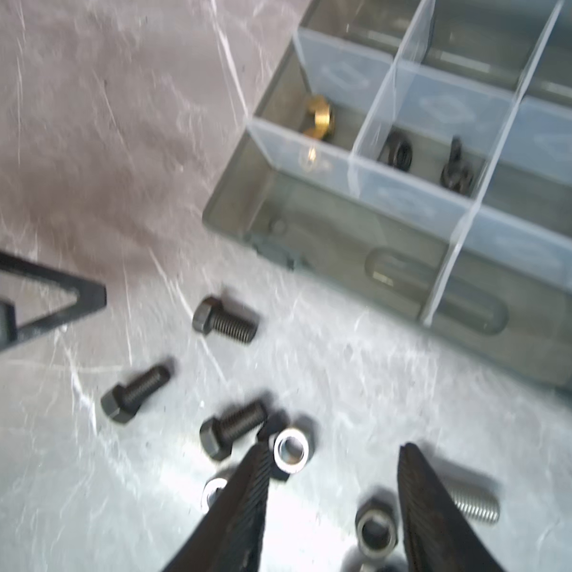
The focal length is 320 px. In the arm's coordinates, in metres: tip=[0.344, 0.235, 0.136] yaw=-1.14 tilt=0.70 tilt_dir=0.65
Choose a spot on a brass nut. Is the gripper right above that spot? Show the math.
Brass nut: pixel (318, 116)
Spot straight below the gripper: (362, 399)
Offset right in the picture ≈ -0.026 m
Offset up in the picture ≈ 0.187 m
Picture right, in the arm's axes = (cos(yaw), sin(yaw)) = (cos(-1.14), sin(-1.14)) = (0.418, -0.909)
Picture up, in the arm's axes = (-sin(yaw), cos(yaw)) = (0.909, 0.418)
Move = offset right × picture right + offset up × picture up = -0.026 × (0.418, -0.909) + 0.187 × (0.909, 0.418) = (0.159, 0.102) m
New position = tip + move = (0.344, 0.235) + (0.159, 0.102) = (0.503, 0.337) m
Length of the move = √(0.159² + 0.102²) = 0.189 m
Lined up (within 0.02 m)? 0.189 ≥ 0.02, so no
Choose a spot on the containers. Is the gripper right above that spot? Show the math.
Containers: pixel (321, 232)
Spot straight below the gripper: (362, 399)
Offset right in the picture ≈ -0.028 m
Offset up in the picture ≈ 0.110 m
Picture right, in the arm's axes = (cos(yaw), sin(yaw)) = (cos(-1.14), sin(-1.14)) = (0.418, -0.909)
Picture up, in the arm's axes = (-sin(yaw), cos(yaw)) = (0.909, 0.418)
Move = offset right × picture right + offset up × picture up = -0.028 × (0.418, -0.909) + 0.110 × (0.909, 0.418) = (0.088, 0.071) m
New position = tip + move = (0.344, 0.235) + (0.088, 0.071) = (0.432, 0.306) m
Length of the move = √(0.088² + 0.071²) = 0.113 m
Lined up (within 0.02 m)? 0.113 ≥ 0.02, so no
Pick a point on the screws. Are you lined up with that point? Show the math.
Screws: pixel (224, 322)
Spot straight below the gripper: (362, 399)
Offset right in the picture ≈ -0.092 m
Offset up in the picture ≈ 0.048 m
Picture right, in the arm's axes = (cos(yaw), sin(yaw)) = (cos(-1.14), sin(-1.14)) = (0.418, -0.909)
Picture up, in the arm's axes = (-sin(yaw), cos(yaw)) = (0.909, 0.418)
Move = offset right × picture right + offset up × picture up = -0.092 × (0.418, -0.909) + 0.048 × (0.909, 0.418) = (0.005, 0.104) m
New position = tip + move = (0.344, 0.235) + (0.005, 0.104) = (0.349, 0.339) m
Length of the move = √(0.005² + 0.104²) = 0.104 m
Lined up (within 0.02 m)? 0.104 ≥ 0.02, so no
